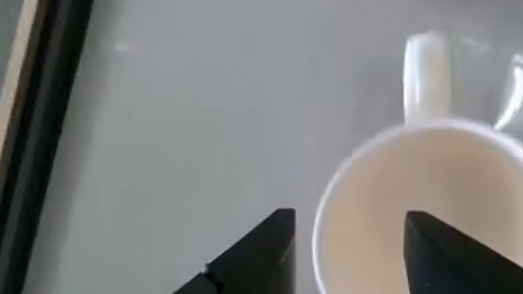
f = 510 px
The white mug is out of line with the gripper, and to fix that it must be moved in the image to the left.
Increasing the gripper's distance from the handle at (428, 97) requires a lateral move to the left.
the on-screen vertical direction for getting the white mug to the handle is up
